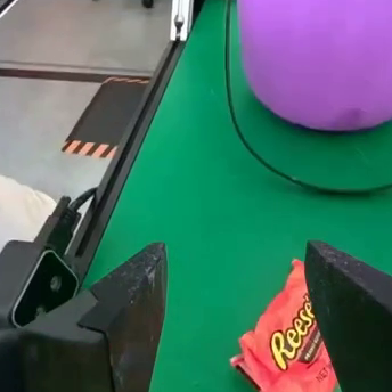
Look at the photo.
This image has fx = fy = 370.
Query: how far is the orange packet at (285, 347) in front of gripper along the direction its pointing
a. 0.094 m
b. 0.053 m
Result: b. 0.053 m
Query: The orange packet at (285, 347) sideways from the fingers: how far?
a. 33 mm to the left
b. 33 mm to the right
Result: b. 33 mm to the right
